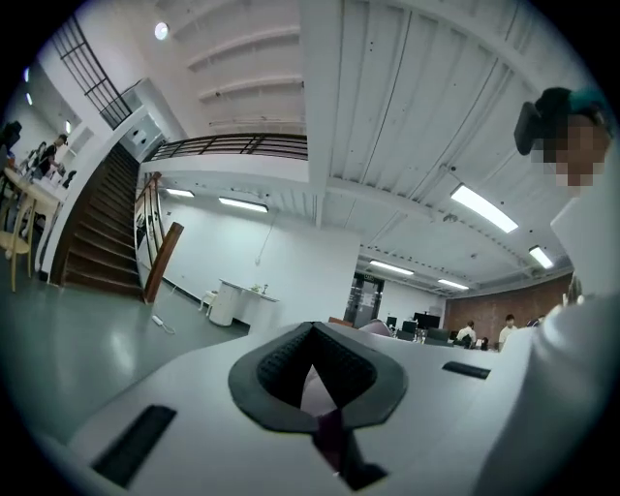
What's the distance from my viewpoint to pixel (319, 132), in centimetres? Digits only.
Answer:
118
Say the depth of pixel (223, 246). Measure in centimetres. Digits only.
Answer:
305
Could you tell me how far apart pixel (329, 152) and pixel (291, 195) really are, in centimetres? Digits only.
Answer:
134
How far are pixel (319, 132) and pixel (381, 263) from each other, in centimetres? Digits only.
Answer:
306
